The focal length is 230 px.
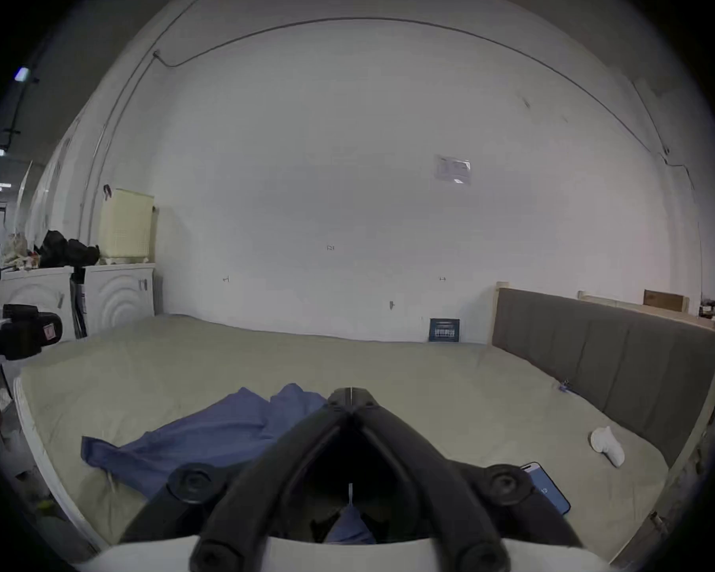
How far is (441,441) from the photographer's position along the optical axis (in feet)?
1.280

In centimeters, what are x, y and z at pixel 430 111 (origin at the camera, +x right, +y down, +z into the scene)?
(47.2, -111.8, 110.8)

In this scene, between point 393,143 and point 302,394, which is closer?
point 302,394

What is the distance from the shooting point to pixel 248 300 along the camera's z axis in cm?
122.9

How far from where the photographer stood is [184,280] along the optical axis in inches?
49.16

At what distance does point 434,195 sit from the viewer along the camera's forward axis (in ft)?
3.787

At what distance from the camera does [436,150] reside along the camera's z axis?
113.3 centimetres

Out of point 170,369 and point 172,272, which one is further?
point 172,272

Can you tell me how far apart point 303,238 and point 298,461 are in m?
1.219

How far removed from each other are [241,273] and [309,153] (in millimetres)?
815

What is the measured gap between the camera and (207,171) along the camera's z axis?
119.3cm

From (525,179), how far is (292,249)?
1.549 metres

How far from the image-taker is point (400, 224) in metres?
1.174

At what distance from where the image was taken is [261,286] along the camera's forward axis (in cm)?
122.2

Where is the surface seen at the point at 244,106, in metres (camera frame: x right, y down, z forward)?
(-0.799, -1.303, 1.145)

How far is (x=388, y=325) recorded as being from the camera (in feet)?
3.950

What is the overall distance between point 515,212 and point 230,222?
176.5cm

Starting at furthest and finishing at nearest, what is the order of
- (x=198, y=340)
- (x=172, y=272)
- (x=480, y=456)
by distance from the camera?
(x=172, y=272) > (x=198, y=340) > (x=480, y=456)

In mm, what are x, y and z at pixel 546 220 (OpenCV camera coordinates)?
(1259, -443, 1114)

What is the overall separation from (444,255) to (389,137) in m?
0.764

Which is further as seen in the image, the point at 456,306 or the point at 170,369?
the point at 456,306

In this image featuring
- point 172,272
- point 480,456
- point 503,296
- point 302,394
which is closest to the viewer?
point 480,456

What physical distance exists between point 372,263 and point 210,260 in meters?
1.019
